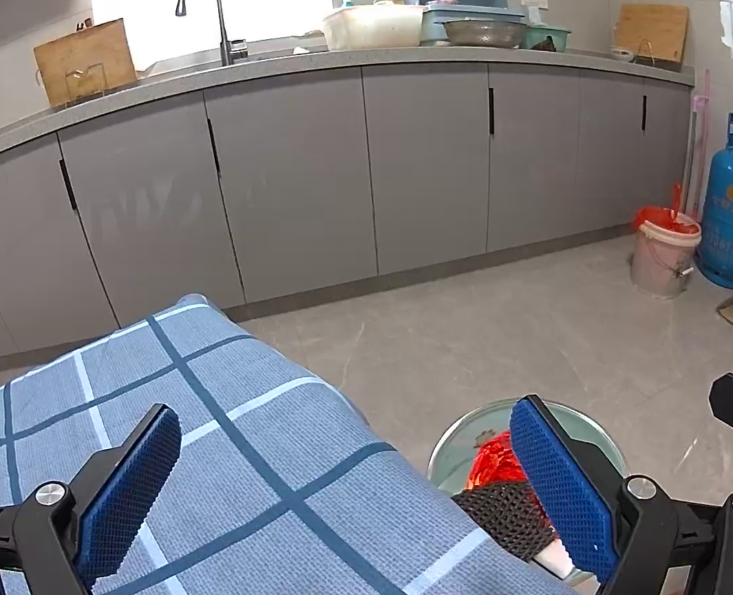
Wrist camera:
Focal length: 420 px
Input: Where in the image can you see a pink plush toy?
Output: The camera can't see the pink plush toy from here.
